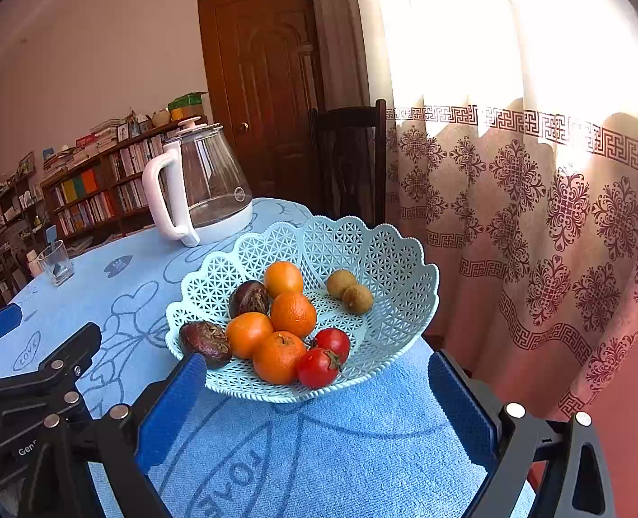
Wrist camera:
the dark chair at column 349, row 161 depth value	119.7 cm.
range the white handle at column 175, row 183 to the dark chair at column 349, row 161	95.7 cm.
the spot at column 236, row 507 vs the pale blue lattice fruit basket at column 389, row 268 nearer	The spot at column 236, row 507.
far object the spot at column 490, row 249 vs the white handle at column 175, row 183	The spot at column 490, row 249.
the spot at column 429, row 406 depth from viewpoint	15.0 cm.
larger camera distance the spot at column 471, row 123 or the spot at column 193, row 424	The spot at column 471, row 123.
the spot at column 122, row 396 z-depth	17.6 cm.
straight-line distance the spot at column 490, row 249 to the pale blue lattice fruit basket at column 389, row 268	53.9 cm.
